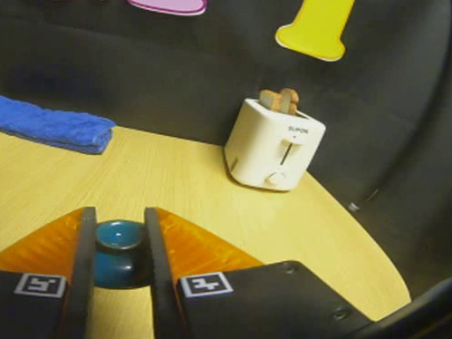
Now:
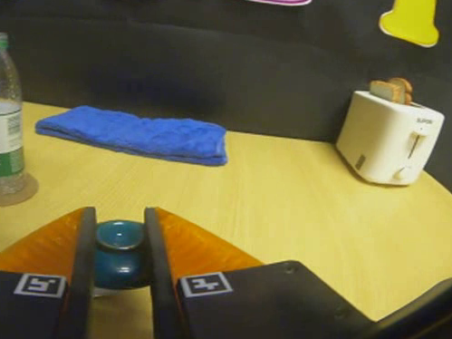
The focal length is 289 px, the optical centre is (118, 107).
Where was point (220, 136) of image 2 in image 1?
[106, 129]
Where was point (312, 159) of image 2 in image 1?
[188, 158]
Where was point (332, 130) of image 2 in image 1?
[221, 133]
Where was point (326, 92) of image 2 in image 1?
[216, 97]
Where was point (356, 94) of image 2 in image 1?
[245, 101]
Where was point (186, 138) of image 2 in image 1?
[72, 128]
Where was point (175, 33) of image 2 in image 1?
[76, 35]
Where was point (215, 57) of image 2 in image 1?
[109, 59]
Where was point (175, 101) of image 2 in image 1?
[73, 96]
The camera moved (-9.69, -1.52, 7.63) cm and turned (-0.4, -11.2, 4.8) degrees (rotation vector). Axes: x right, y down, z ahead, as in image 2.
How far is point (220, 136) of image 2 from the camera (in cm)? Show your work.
In image 1: (106, 129)
Lens distortion: too large to triangulate
Depth by eye ≈ 51.3 cm
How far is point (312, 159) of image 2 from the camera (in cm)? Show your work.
In image 1: (188, 158)
Lens distortion: too large to triangulate
Depth by eye ≈ 45.2 cm
